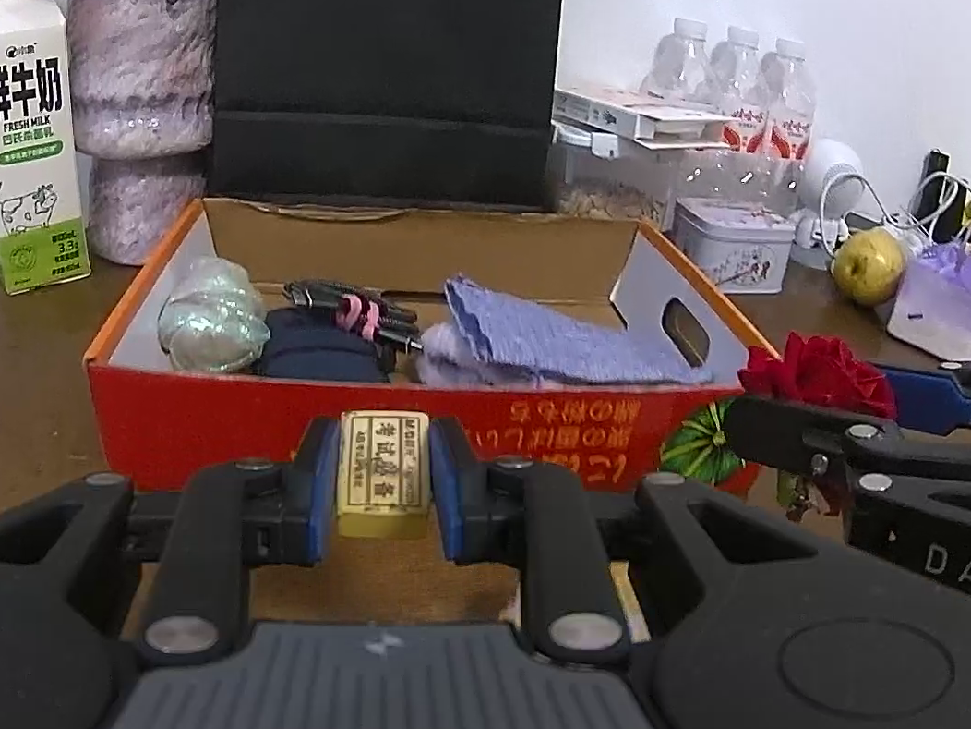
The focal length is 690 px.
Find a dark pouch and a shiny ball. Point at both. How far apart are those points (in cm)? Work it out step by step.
Dark pouch: at (323, 356), depth: about 36.9 cm
Shiny ball: at (212, 328), depth: about 35.4 cm
Offset across the image: about 6.0 cm
Depth offset = 36.9 - 35.4 = 1.5 cm
Total distance = sqrt(offset across the image^2 + depth offset^2) = sqrt(6.0^2 + 1.5^2) = 6.2 cm
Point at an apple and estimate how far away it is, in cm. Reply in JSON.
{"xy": [870, 268], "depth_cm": 50.9}
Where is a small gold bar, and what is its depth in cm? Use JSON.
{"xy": [383, 476], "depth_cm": 12.6}
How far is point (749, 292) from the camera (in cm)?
55.2
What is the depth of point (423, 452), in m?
0.129
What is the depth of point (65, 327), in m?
0.437
